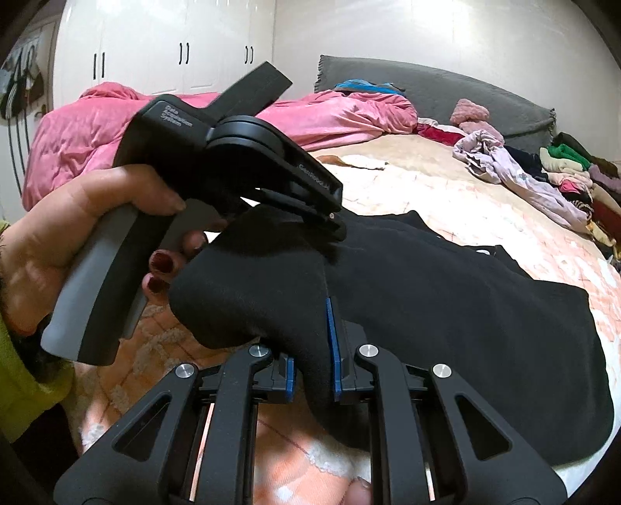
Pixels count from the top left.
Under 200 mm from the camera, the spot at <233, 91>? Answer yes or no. yes
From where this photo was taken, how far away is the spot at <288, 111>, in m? 0.642 m
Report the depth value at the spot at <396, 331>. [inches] 5.6 in
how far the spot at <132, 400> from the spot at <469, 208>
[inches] 21.0 in
